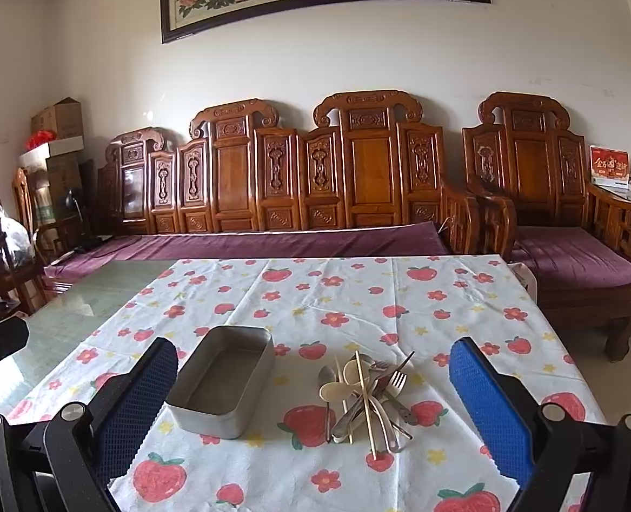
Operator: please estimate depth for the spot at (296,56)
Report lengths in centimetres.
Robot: Estimated at 145.6 centimetres.
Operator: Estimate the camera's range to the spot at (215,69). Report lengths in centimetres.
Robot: Roughly 154.9 centimetres from the viewpoint.
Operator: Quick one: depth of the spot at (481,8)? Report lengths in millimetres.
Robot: The spot at (481,8) sits about 1158 millimetres away.
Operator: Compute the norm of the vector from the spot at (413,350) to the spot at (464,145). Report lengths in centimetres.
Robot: Best guess: 121.0 centimetres.
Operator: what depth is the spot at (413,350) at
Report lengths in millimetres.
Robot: Roughly 554 millimetres.
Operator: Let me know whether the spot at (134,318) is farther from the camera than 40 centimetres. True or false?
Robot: True.
